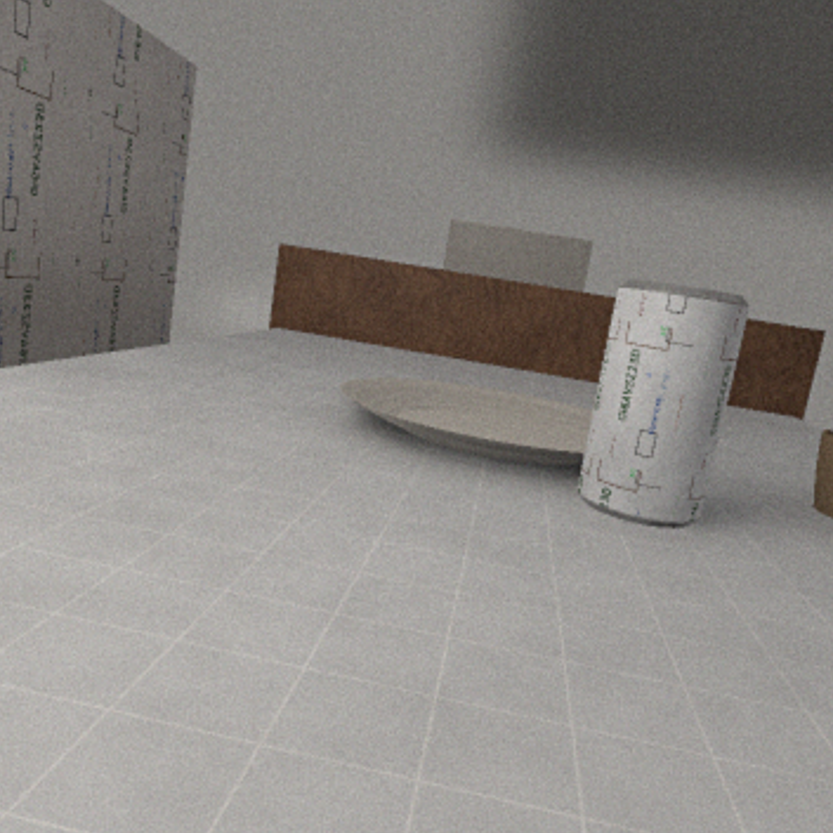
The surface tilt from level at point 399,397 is 22 deg.
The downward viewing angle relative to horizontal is 10 deg.
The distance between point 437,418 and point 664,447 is 22.7 centimetres.
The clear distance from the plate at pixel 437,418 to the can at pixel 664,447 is 0.5 centimetres.
